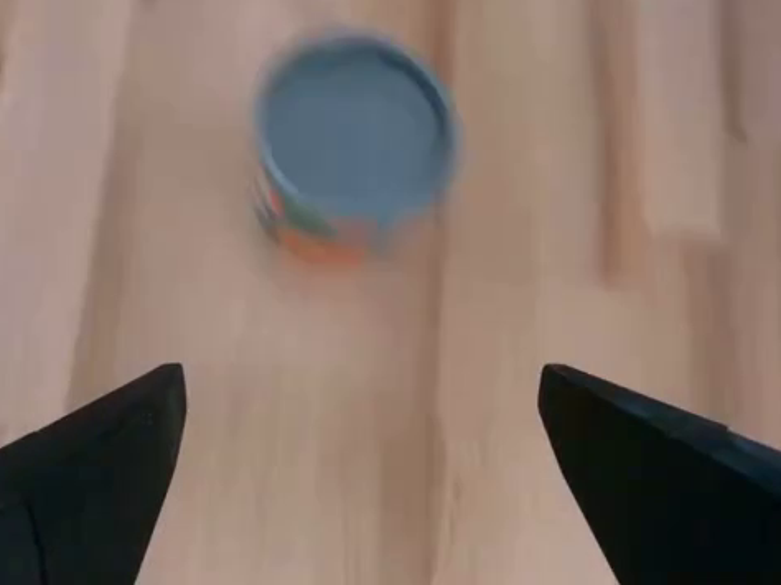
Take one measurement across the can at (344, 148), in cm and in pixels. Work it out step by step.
Actual size ~ 6.3 cm
Edge pixels: (257, 148), (453, 148)
Size in pixels = 453 - 257 = 196 px
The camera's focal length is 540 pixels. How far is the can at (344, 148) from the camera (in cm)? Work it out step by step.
Distance = focal length * actual size / size in pixels = 540 * 6.3 / 196 = 17.4 cm
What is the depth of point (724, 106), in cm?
25.7
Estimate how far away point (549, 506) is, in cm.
21.2
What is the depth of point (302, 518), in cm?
19.8
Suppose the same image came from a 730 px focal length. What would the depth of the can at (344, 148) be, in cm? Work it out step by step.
Distance = focal length * actual size / size in pixels = 730 * 6.3 / 196 = 23.5 cm
